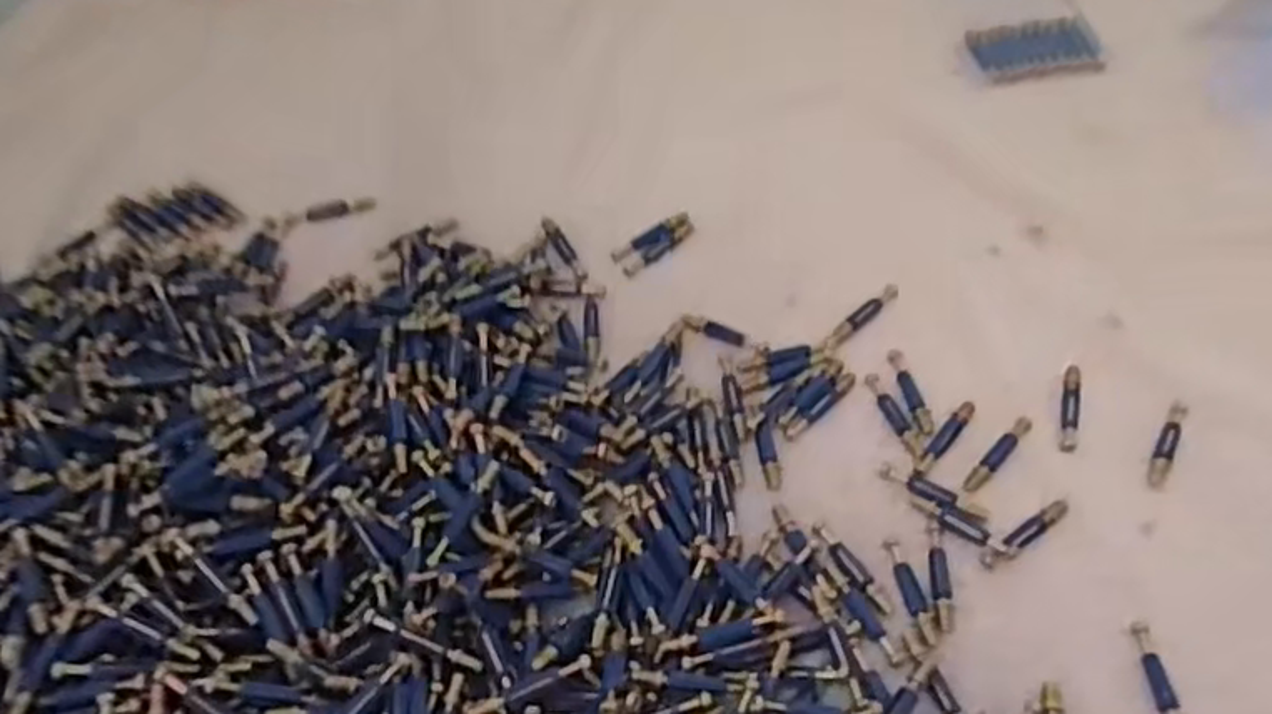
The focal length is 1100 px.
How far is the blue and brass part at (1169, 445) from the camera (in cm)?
41.0
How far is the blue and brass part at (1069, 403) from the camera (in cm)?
42.0
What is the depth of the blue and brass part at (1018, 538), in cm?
38.2
